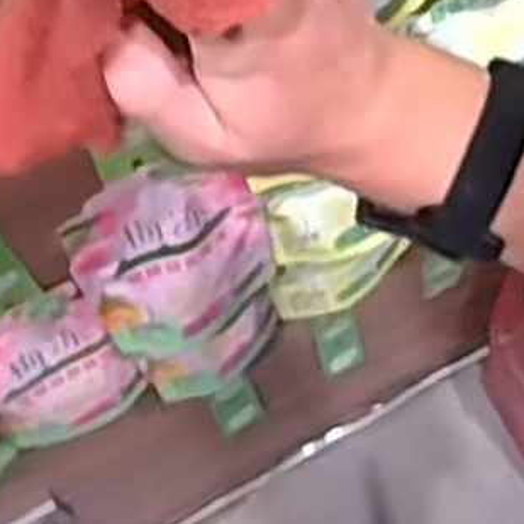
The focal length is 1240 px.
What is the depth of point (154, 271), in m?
0.80
